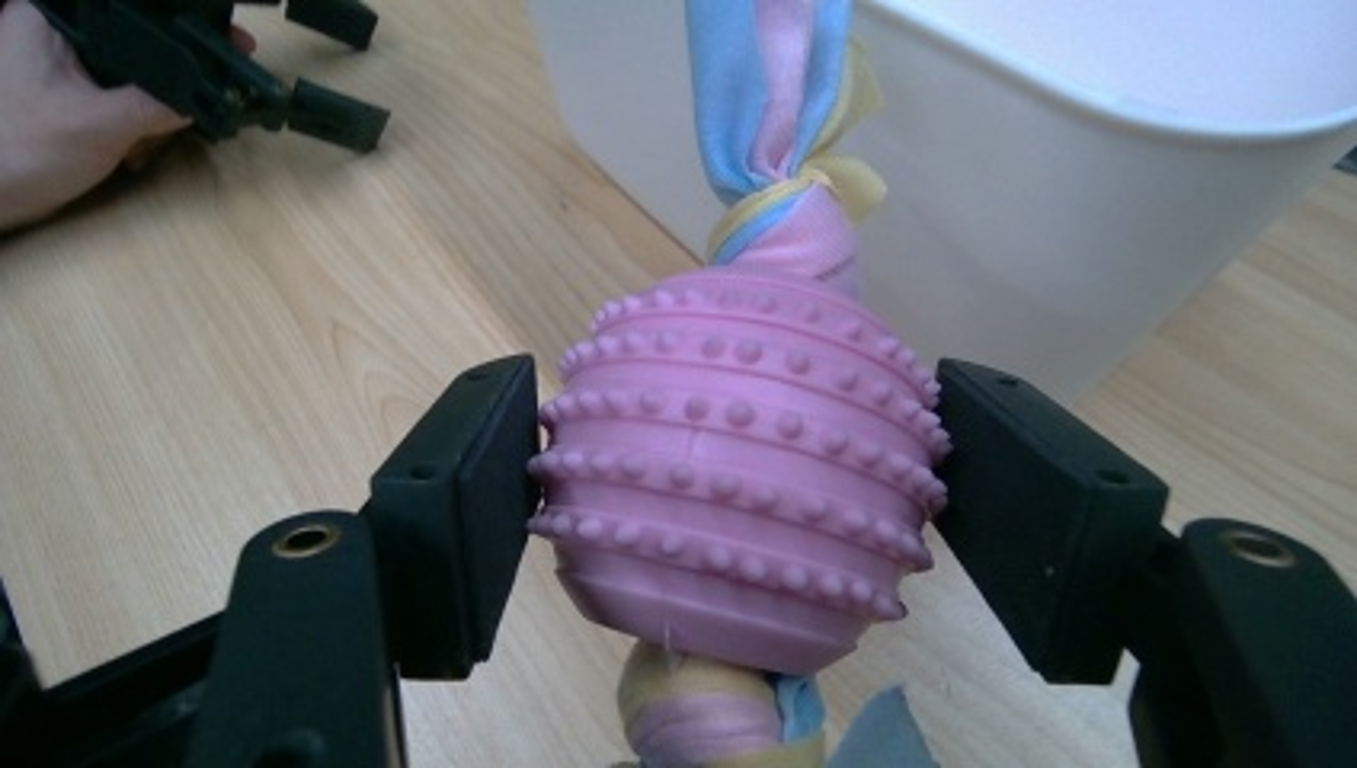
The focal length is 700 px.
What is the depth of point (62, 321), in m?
0.300
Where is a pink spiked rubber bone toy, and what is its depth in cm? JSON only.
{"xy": [731, 468], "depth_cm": 7.6}
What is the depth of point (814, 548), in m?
0.077
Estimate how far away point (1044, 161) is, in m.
0.119
